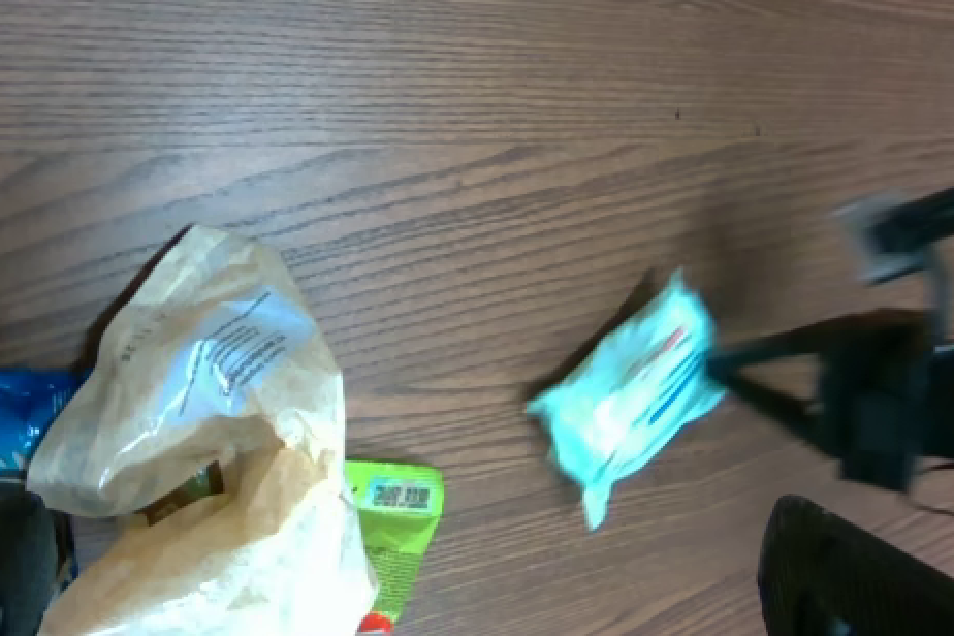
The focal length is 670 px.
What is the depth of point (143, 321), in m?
0.285
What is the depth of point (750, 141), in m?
0.423
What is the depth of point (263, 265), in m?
0.307
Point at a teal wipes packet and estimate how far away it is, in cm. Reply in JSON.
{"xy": [639, 389], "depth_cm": 36.3}
